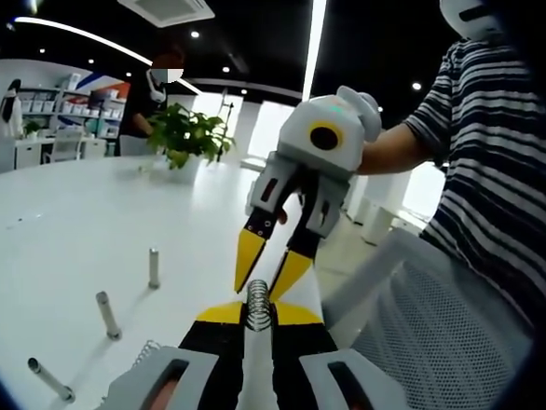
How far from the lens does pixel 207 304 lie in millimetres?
213

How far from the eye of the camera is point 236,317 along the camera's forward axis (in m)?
0.08

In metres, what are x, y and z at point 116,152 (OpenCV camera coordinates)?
(-1.115, -0.390, 1.047)

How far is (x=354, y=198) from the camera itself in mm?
4679

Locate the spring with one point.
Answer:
[258,302]

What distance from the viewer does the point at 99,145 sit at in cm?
199.0

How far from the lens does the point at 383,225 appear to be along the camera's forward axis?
10.596ft

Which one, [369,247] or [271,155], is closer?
[271,155]

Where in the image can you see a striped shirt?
(489, 138)

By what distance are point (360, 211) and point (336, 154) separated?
4.72 m

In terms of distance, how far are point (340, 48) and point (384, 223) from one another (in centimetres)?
306.4

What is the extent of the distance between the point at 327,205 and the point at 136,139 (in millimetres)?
1397

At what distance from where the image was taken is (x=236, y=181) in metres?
1.11

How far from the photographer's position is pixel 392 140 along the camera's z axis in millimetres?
284

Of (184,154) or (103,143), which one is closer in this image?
(184,154)

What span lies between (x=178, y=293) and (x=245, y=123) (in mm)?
4890

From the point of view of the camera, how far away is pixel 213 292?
0.24 metres

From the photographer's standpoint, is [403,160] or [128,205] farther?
[128,205]

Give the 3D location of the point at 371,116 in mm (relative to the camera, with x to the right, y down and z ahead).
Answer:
(84, -75, 141)
